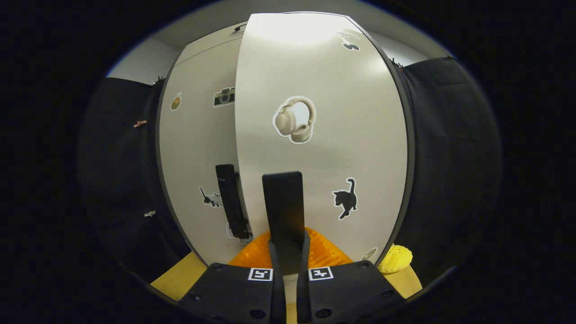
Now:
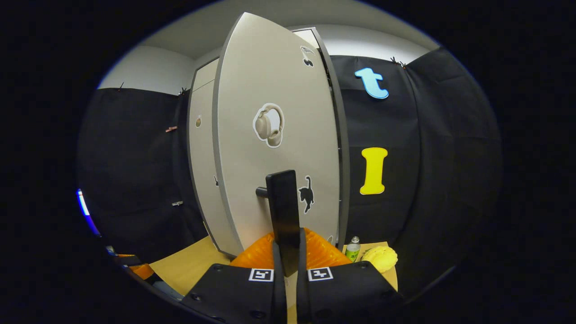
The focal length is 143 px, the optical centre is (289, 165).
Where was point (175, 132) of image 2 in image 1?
[144, 128]
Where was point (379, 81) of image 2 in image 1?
hidden
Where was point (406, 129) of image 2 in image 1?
hidden
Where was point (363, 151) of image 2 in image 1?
hidden
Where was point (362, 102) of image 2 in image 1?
hidden
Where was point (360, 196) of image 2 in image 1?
hidden
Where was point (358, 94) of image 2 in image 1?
hidden
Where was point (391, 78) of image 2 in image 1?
hidden
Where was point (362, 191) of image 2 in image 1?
hidden
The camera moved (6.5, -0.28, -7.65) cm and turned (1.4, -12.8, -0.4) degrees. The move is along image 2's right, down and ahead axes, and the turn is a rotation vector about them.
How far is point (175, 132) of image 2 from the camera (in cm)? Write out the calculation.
Match in image 1: (144, 128)
Lens distortion: too large to triangulate
Estimated depth ≈ 72.9 cm
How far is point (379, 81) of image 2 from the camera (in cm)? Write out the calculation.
Match in image 1: hidden, so can't triangulate
Estimated depth ≈ 59.8 cm
